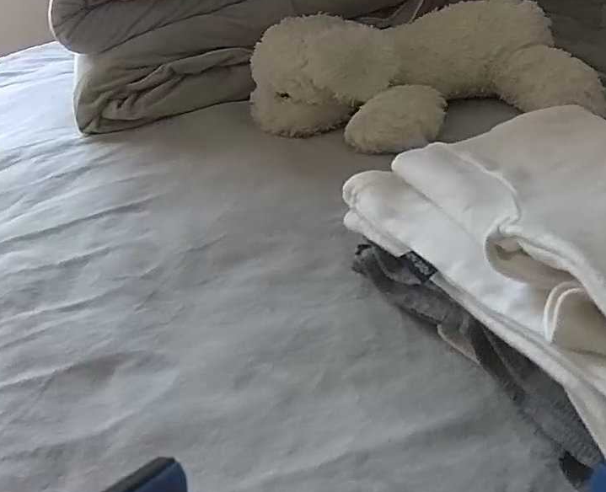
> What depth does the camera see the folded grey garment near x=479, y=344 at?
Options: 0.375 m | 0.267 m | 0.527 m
0.267 m
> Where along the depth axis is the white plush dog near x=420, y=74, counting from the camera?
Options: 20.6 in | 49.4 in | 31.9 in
20.6 in
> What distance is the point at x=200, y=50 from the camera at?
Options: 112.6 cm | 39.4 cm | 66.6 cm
66.6 cm
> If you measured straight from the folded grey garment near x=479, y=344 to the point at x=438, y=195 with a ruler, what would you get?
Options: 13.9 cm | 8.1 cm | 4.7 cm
8.1 cm
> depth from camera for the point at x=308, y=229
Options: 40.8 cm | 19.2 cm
40.8 cm
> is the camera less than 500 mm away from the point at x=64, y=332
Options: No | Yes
Yes
